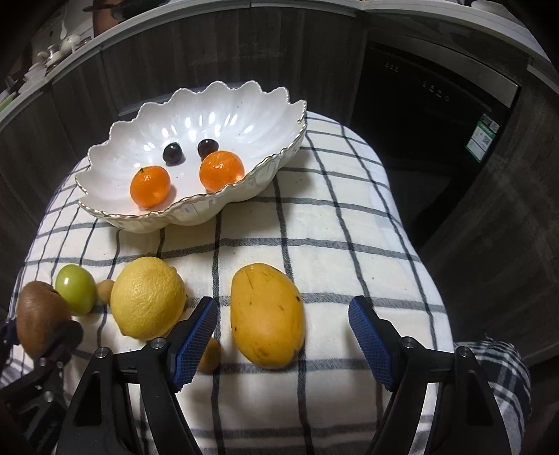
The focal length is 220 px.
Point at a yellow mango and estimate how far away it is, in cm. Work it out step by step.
Location: (266, 302)
Opposite edges: (230, 317), (304, 314)
Apparent size = √((304 - 230)² + (317 - 314)²) = 74 px
Real size ≈ 4.7 cm
Distance = focal length × real size / apparent size = 220 × 4.7 / 74 = 14.0 cm
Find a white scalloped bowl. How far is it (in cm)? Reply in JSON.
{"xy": [255, 124], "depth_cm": 27.7}
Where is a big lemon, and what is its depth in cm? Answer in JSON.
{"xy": [148, 296], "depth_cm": 11.3}
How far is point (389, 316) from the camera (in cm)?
15.6
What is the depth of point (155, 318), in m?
0.114
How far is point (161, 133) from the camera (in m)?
0.272
